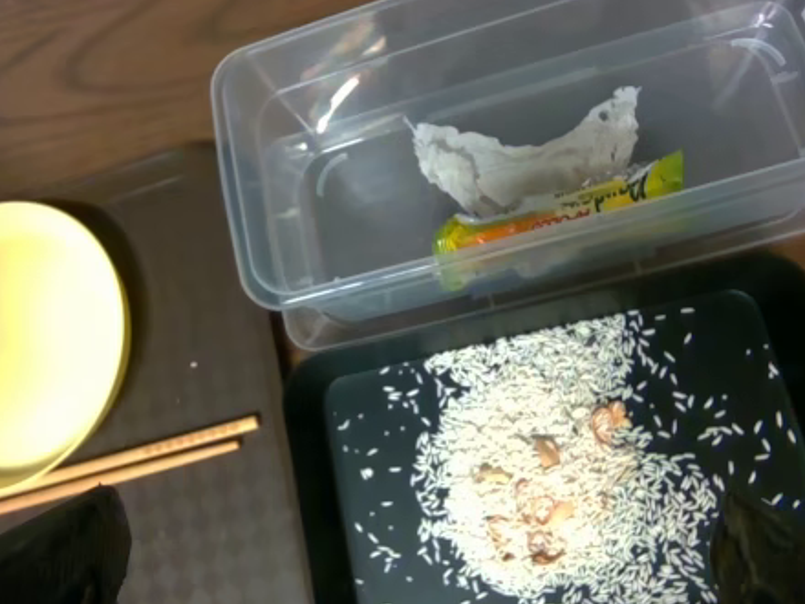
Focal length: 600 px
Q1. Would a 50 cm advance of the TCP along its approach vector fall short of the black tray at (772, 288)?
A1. Nope

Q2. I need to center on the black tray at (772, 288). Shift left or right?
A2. right

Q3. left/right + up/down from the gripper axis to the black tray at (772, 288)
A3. 18.7 cm to the right; 3.9 cm down

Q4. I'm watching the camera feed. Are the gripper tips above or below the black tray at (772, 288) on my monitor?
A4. Below

